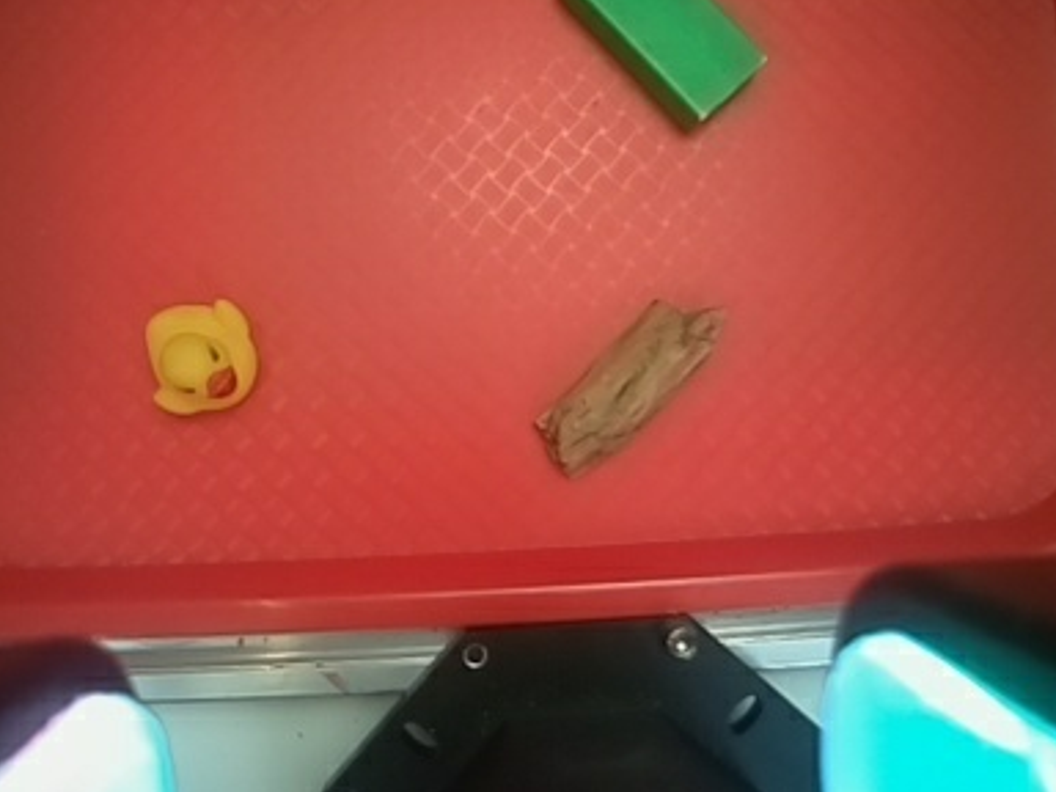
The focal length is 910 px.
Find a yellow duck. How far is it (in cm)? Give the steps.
Pixel: (202, 356)
Opposite edges: (152, 366), (258, 349)
Span in pixels = sqrt((258 - 152)^2 + (366 - 349)^2) = 107 px
True span ≈ 3.1 cm
Depth = focal length * true span / span in pixels = 910 * 3.1 / 107 = 26.4 cm
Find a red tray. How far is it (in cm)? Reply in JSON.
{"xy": [356, 105], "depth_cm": 27.4}
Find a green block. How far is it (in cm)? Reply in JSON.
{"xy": [664, 20], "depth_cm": 26.8}
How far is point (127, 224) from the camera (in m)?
0.271
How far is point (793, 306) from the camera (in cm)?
27.4
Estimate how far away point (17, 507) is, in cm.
26.6
